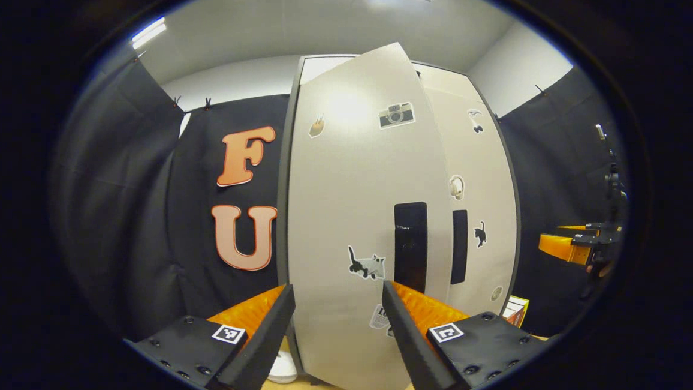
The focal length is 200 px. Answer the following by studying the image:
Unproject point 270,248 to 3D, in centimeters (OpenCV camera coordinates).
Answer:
(-29.7, 23.6, 68.1)

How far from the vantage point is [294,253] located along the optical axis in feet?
0.91

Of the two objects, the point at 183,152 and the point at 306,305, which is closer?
the point at 306,305

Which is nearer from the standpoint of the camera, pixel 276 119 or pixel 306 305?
pixel 306 305

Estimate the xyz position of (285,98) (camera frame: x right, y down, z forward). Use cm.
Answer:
(-30.0, -55.2, 81.9)

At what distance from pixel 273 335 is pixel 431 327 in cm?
9.0

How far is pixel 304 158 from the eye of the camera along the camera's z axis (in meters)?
0.30

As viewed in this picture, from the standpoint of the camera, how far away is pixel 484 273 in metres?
0.28

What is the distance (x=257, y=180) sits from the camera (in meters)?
0.72

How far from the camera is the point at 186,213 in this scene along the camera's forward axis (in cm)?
61.4

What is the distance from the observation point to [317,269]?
26.0 cm

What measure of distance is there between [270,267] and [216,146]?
2.150 ft

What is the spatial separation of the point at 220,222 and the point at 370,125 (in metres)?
0.72

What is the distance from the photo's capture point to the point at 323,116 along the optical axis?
11.97 inches

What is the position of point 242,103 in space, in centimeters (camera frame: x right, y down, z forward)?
(-52.7, -53.7, 77.5)

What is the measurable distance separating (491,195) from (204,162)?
3.363ft

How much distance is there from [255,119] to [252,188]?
380 mm

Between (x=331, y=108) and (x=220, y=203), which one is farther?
(x=220, y=203)

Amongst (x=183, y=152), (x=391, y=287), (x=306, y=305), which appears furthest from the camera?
(x=183, y=152)

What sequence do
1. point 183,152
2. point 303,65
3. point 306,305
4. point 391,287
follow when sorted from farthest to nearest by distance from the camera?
1. point 183,152
2. point 303,65
3. point 306,305
4. point 391,287

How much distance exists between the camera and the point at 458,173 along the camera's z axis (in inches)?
12.73

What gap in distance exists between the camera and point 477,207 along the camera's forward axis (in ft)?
1.02

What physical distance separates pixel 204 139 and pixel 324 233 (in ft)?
2.83
